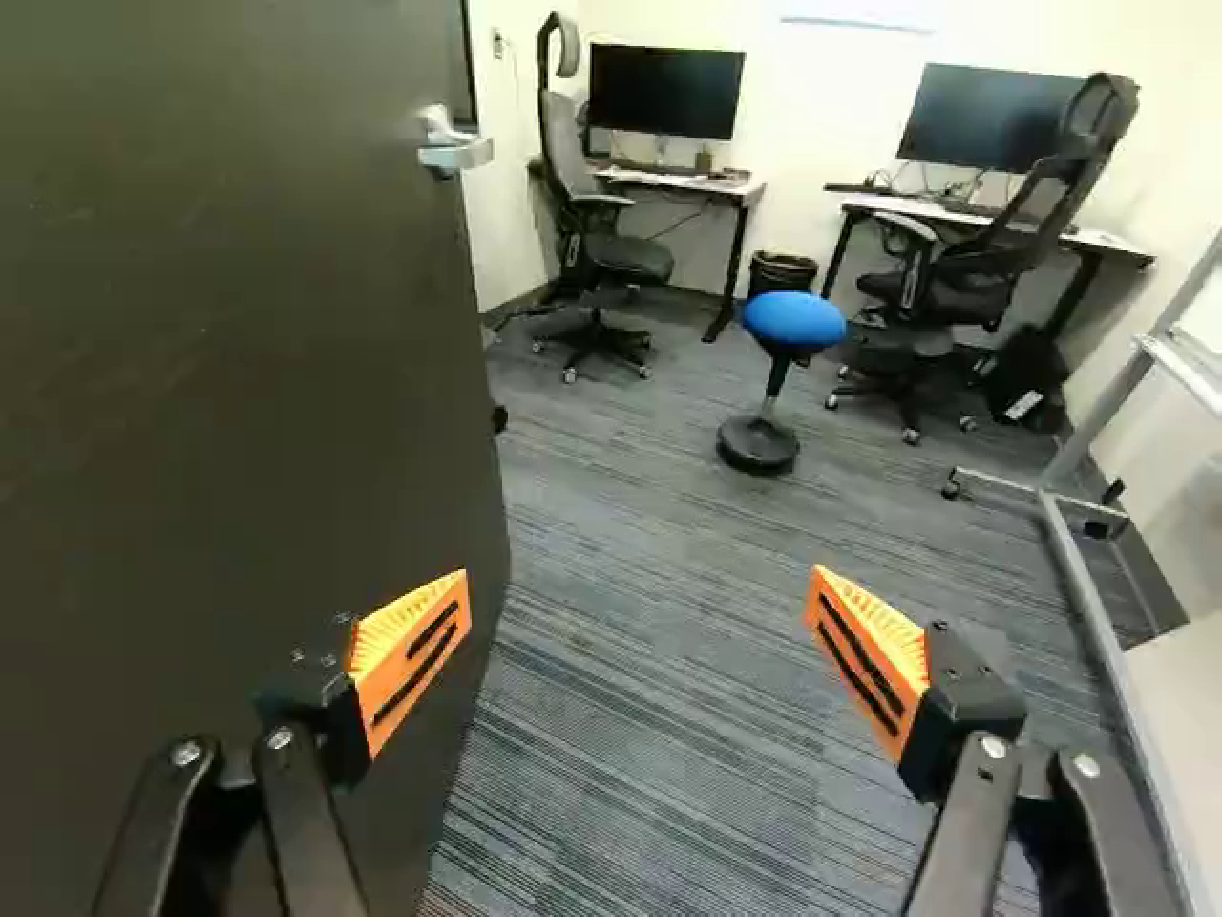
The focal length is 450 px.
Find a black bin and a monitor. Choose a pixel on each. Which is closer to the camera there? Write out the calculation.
Black bin: pixel (774, 272), depth ≈ 255.4 cm
Monitor: pixel (652, 90), depth ≈ 231.5 cm
Comparison: 231.5 < 255.4
Closer: monitor
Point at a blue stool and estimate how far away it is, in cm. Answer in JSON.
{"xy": [795, 323], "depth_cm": 136.1}
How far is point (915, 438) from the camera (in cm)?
190.9
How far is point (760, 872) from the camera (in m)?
0.817
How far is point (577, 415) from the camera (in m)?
1.945
